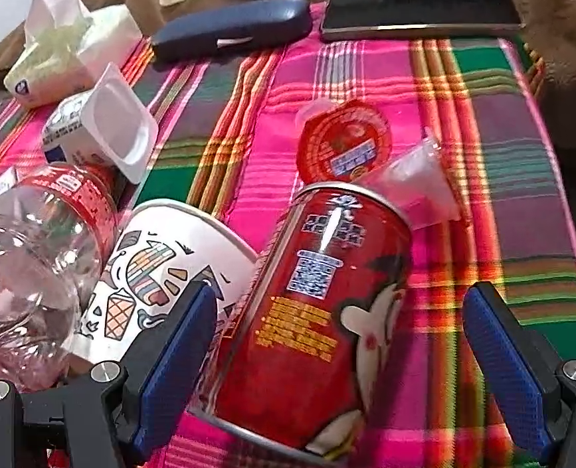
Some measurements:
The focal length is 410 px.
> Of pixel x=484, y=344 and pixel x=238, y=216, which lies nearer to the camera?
pixel x=484, y=344
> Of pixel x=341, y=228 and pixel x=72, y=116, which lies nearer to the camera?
pixel x=341, y=228
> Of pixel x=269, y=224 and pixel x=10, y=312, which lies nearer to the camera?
pixel x=10, y=312
